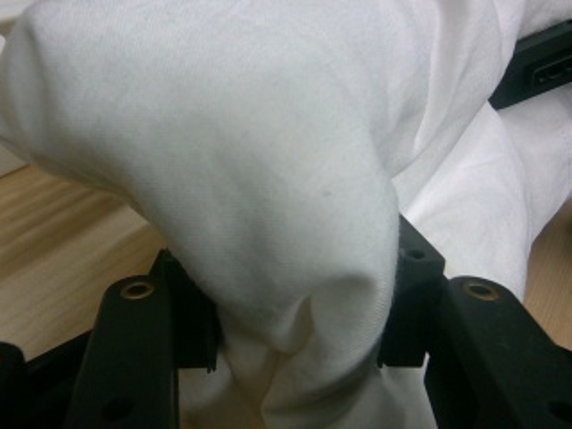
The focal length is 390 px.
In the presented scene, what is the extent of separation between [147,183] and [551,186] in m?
0.17

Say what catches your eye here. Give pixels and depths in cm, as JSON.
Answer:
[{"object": "cloth", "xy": [247, 179], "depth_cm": 6.3}]

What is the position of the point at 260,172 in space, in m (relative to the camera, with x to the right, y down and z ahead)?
(-0.004, -0.007, 0.062)

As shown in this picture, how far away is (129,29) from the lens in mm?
60

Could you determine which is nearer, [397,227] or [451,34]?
[397,227]

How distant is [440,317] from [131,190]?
0.06 meters

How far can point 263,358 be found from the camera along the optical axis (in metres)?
0.08

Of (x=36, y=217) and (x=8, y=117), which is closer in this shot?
(x=8, y=117)

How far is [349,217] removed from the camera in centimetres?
6.3

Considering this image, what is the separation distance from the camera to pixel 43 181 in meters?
0.17

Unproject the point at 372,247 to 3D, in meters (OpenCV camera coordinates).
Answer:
(0.014, 0.005, 0.064)

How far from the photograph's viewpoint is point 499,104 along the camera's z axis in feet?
0.55

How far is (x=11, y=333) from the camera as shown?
135 mm

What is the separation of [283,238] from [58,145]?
0.04m

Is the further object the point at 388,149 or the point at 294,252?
the point at 388,149

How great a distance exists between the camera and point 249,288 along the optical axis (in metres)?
0.07

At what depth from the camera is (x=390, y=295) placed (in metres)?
0.07

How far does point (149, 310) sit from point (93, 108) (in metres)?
0.04
